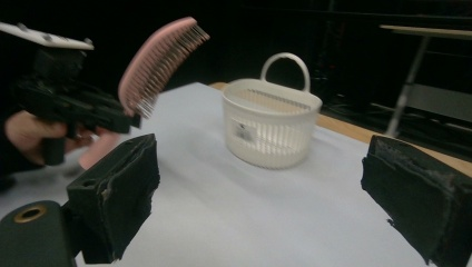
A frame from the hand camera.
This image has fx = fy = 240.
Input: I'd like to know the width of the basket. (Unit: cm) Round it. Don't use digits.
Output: fourteen centimetres
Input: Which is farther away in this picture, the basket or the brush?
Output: the basket
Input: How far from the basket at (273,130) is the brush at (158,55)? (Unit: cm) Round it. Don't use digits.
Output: eighteen centimetres
